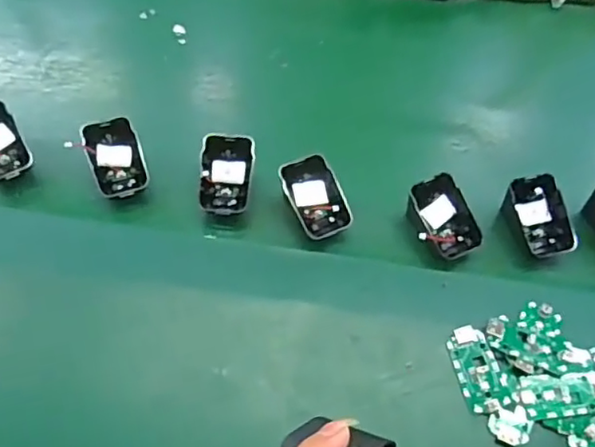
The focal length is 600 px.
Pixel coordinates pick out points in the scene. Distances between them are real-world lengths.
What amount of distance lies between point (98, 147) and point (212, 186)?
4.16 inches

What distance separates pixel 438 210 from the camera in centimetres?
51.8

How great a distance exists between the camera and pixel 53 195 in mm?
531

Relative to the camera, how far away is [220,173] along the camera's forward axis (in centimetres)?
52.1

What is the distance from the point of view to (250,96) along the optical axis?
25.19 inches

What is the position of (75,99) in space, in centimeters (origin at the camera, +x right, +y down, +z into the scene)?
(-21.6, -11.8, 59.1)

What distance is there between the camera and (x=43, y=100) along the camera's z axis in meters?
0.587

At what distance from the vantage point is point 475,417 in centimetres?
42.7

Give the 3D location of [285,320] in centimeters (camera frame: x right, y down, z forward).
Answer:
(-0.9, 7.8, 46.7)

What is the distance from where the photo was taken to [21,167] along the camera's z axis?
1.726ft

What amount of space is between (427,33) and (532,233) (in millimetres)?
347

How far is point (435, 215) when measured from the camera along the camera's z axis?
0.517 metres

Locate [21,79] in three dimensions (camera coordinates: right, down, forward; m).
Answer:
(-0.273, -0.140, 0.604)

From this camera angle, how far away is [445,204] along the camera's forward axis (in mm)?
516

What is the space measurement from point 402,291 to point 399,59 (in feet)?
1.246
